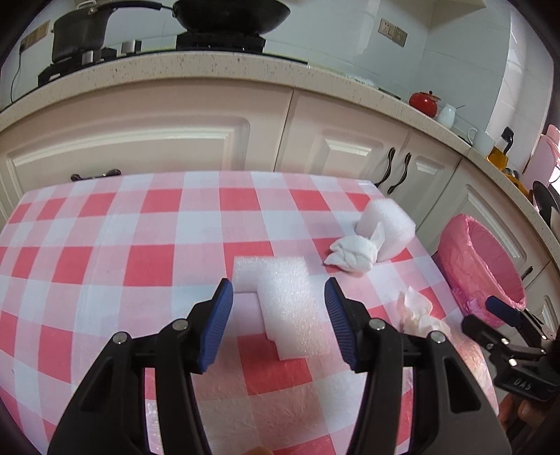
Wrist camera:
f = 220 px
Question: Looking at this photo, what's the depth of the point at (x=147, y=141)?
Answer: From the viewpoint of this photo, the point at (x=147, y=141) is 0.293 meters away.

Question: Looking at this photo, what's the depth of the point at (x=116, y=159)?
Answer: From the viewpoint of this photo, the point at (x=116, y=159) is 0.293 meters away.

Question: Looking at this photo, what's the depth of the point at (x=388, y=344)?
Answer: From the viewpoint of this photo, the point at (x=388, y=344) is 0.064 meters away.

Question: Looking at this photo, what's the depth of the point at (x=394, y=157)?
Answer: From the viewpoint of this photo, the point at (x=394, y=157) is 0.444 meters away.

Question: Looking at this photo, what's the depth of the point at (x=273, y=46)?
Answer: From the viewpoint of this photo, the point at (x=273, y=46) is 0.620 meters away.

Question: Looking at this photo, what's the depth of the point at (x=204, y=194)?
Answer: From the viewpoint of this photo, the point at (x=204, y=194) is 0.302 meters away.

